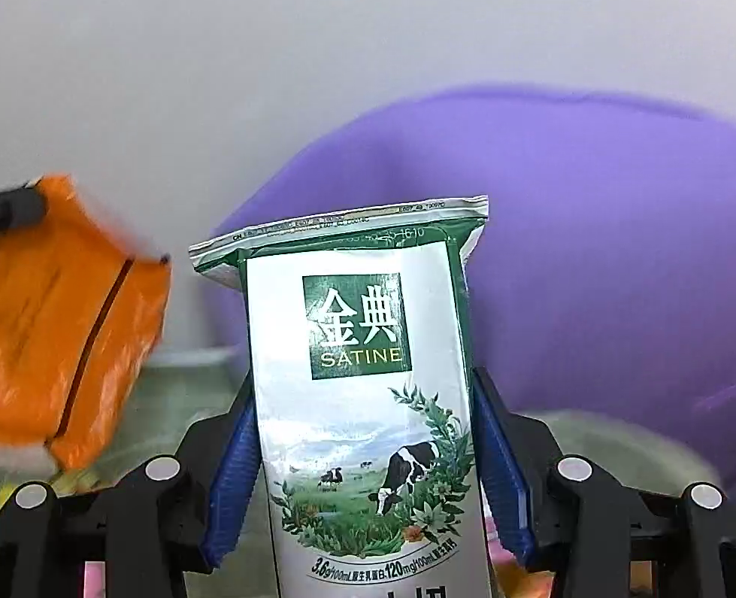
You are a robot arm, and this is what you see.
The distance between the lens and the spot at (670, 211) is 31.7 centimetres.
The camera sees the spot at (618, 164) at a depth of 32.4 centimetres.
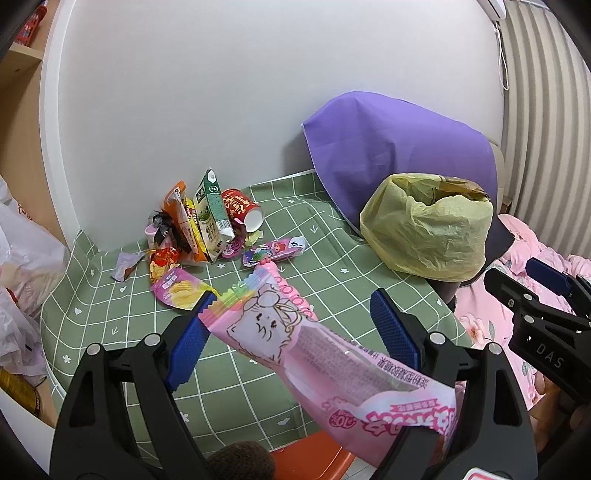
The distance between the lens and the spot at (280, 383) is 20.4 centimetres.
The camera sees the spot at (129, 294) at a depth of 30.6 centimetres.
